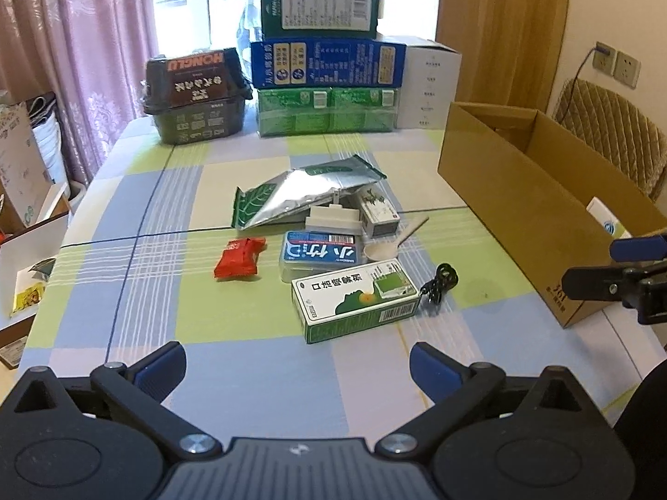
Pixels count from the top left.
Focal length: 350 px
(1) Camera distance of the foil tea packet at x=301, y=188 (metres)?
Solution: About 0.407 metres
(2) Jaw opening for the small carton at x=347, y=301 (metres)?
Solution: About 0.062 metres
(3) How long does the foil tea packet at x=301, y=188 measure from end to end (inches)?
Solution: About 7.6 inches
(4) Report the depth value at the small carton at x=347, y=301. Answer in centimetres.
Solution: About 31.2 centimetres
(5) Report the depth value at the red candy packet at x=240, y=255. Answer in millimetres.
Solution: About 369 millimetres
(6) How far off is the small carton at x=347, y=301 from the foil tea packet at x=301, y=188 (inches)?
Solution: About 6.3 inches
